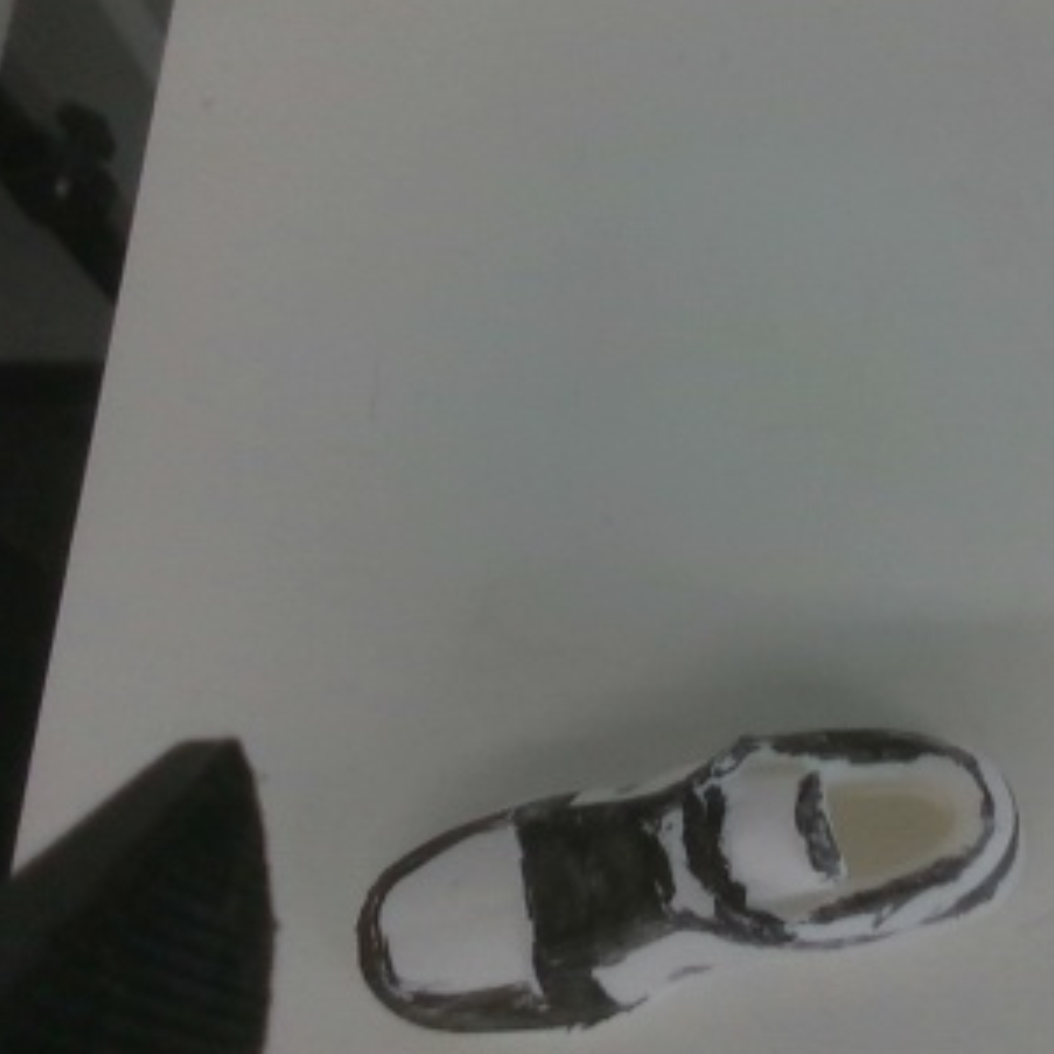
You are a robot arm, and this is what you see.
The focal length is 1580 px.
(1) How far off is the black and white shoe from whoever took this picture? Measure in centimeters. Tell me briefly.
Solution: About 37.5 cm from the camera.
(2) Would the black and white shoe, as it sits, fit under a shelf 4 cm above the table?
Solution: no
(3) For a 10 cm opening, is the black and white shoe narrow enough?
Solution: yes
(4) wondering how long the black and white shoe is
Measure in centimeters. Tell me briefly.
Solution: close to 16.2 cm
